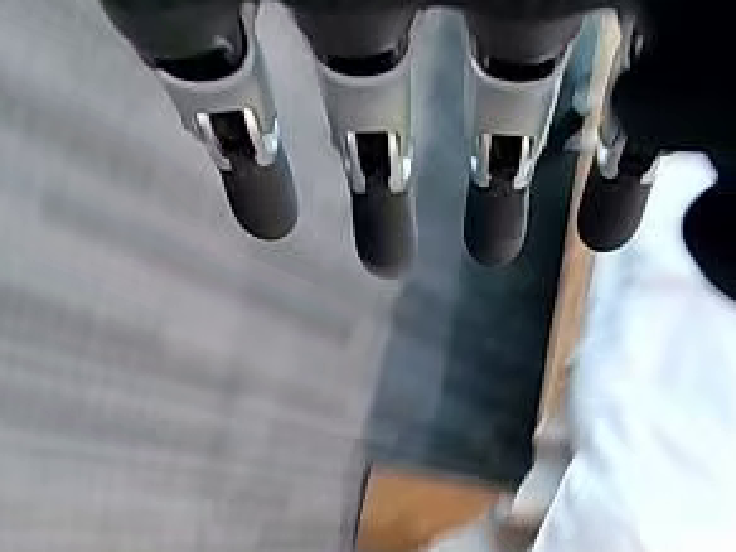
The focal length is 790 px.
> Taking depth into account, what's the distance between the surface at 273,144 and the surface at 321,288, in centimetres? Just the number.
82.8
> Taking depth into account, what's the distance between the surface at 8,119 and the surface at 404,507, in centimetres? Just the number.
64.3
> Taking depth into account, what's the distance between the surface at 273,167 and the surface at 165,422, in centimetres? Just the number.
69.9
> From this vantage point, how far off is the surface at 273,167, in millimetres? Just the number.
159
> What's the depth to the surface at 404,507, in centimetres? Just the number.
105.5
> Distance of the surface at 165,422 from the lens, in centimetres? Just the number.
81.2
